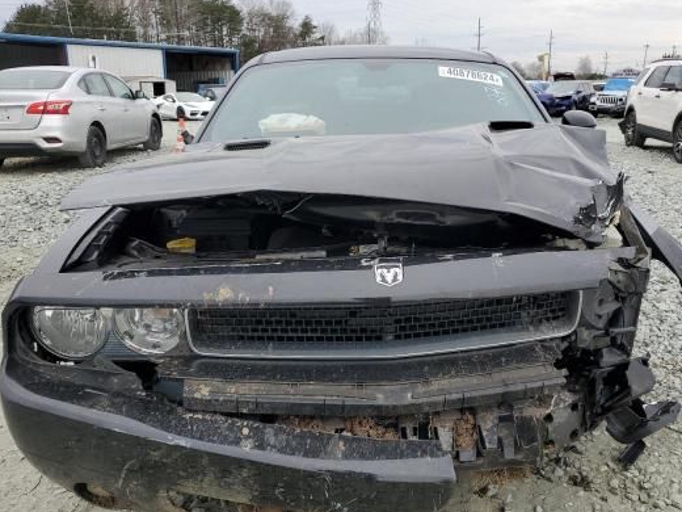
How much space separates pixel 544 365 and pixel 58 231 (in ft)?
19.1

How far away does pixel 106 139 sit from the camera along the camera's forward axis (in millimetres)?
10969

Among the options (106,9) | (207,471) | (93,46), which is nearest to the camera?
(207,471)

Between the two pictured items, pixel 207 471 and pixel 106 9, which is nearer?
pixel 207 471

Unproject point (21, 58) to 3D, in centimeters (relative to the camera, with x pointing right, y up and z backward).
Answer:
(-1880, 1162, -3850)

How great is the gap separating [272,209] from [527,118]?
1.77 metres

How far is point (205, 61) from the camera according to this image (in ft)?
173

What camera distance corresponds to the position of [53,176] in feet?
31.5

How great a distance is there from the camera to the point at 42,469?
6.02ft

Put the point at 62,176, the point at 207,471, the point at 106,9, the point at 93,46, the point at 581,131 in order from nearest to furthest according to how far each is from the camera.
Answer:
the point at 207,471 → the point at 581,131 → the point at 62,176 → the point at 93,46 → the point at 106,9

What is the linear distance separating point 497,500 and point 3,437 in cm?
216

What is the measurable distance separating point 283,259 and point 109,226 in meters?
0.67

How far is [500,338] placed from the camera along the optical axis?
182cm

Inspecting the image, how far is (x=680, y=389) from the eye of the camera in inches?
122

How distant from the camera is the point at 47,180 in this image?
924 centimetres

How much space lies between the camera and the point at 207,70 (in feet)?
173

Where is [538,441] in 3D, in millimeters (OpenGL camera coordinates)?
(542, -509, -1716)

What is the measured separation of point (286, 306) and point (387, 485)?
0.51 m

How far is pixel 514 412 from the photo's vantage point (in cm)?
173

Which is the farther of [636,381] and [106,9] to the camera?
[106,9]

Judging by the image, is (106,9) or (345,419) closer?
(345,419)

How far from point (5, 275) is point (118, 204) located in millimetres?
4036

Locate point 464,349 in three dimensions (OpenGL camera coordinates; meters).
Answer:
(0.35, -0.27, -1.79)
